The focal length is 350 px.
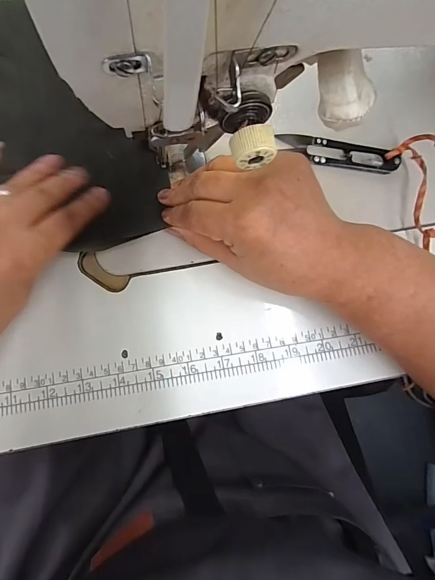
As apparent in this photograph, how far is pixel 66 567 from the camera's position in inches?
13.14

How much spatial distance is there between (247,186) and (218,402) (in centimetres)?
15.1

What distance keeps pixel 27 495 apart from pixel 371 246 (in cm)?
36.9

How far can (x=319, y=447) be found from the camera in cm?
41.1

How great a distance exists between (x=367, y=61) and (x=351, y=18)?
0.239m

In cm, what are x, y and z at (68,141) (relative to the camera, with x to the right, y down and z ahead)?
(-12.1, -12.1, 26.3)

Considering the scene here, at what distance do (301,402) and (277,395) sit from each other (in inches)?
7.30

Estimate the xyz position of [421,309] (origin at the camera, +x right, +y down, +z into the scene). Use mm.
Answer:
(121, 10, 223)

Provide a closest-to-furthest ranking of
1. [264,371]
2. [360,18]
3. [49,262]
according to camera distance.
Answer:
[360,18] → [49,262] → [264,371]

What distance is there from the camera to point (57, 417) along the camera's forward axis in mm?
239

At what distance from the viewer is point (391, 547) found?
397 millimetres

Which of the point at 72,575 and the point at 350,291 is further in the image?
the point at 72,575

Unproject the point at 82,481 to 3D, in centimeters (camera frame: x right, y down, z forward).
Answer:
(-13.2, 18.5, 34.2)

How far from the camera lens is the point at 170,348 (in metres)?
0.256

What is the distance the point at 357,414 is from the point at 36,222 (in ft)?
3.646

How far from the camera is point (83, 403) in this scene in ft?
0.798

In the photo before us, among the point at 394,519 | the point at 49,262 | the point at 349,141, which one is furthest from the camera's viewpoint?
the point at 394,519

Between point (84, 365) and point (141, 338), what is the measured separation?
0.045 metres

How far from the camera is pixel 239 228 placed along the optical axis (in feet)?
0.667

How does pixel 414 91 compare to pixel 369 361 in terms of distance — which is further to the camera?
pixel 414 91

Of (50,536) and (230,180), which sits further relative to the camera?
(50,536)

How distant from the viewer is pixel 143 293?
26.0 cm

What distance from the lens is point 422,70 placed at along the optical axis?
0.316m
